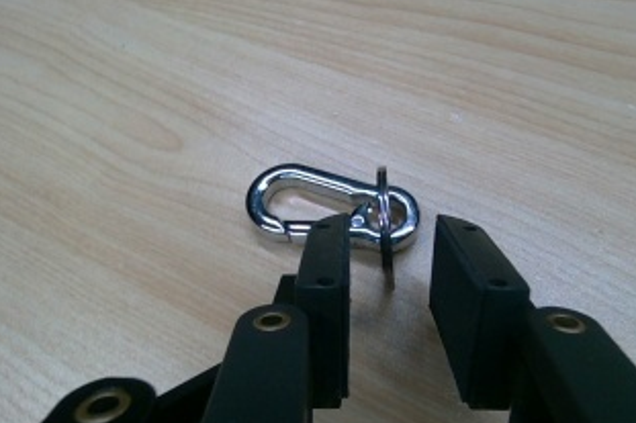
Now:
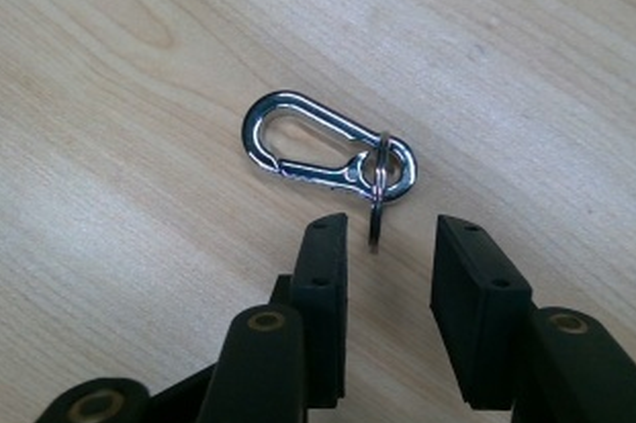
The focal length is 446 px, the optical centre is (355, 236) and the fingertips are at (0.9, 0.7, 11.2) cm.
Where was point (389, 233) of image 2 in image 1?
[400, 279]
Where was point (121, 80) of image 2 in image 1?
[133, 181]
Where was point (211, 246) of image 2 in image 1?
[219, 318]
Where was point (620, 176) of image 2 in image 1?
[618, 196]
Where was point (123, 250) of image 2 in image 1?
[125, 336]
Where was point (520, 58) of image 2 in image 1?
[493, 115]
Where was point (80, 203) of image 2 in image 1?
[84, 294]
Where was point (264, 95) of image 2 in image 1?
[265, 170]
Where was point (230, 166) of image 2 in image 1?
[236, 240]
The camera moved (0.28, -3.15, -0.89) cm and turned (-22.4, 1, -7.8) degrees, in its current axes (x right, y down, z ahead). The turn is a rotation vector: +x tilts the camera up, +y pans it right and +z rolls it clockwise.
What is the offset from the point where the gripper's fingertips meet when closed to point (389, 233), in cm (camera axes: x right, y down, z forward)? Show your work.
Match in image 1: (400, 279)
Lens distortion: small
With the camera's turn undone = (400, 279) rotated by (22.4, -1, 7.8) degrees = (399, 107)
Parallax in y = 107 − 233 = -126 px
Pixels from centre = 107 − 236 = -129 px
Depth = (focal length × move down − pixels from centre × move ahead) ÷ parallax = (446 × (-3.15) − (-129) × (-0.89)) ÷ (-126) = (-1404.9 − 114.81) ÷ (-126) = -1519.71 ÷ (-126) = 12.1 cm
Right of the camera = (x − centre x) × depth ÷ focal length = (389 − 355) × 12.1 ÷ 446 = 0.9 cm
Down from the camera = (y − centre y) × depth ÷ focal length = (233 − 236) × 12.1 ÷ 446 = -0.1 cm
Offset = (right, down, depth) − fingertips = (0.9, -0.1, 12.1) − (0.9, 0.7, 11.2) = (0.0, -0.8, 0.9) cm
Between the fingers? maybe
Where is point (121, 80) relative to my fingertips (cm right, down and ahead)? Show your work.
Match in image 1: (133, 181)
Lens distortion: small
With the camera's turn undone = (133, 181) rotated by (22.4, -1, 7.8) degrees = (112, -55)
Parallax in y = -55 − 80 = -135 px
Pixels from centre = -55 − 236 = -291 px
Depth = (focal length × move down − pixels from centre × move ahead) ÷ parallax = (446 × (-3.15) − (-291) × (-0.89)) ÷ (-135) = (-1404.9 − 258.99) ÷ (-135) = -1663.89 ÷ (-135) = 12.3 cm
Right of the camera = (x − centre x) × depth ÷ focal length = (121 − 355) × 12.3 ÷ 446 = -6.5 cm
Down from the camera = (y − centre y) × depth ÷ focal length = (80 − 236) × 12.3 ÷ 446 = -4.3 cm
Offset = (right, down, depth) − fingertips = (-6.5, -4.3, 12.3) − (0.9, 0.7, 11.2) = (-7.4, -5.0, 1.1) cm
Between the fingers? no
